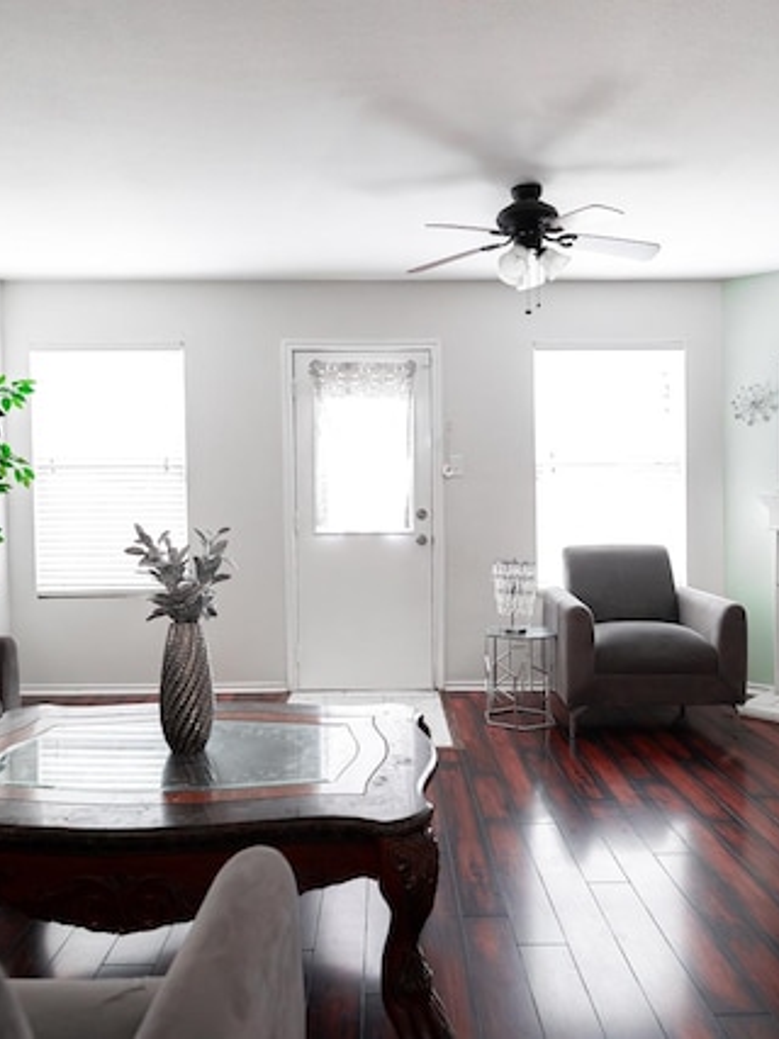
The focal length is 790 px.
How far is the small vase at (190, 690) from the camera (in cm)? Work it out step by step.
Edges: (186, 621), (186, 759)
Actual size ≈ 39.2 cm
Size in the image = 759 - 621 = 138 px
Depth = focal length * actual size / size in the image = 790 * 39.2 / 138 = 224.4 cm
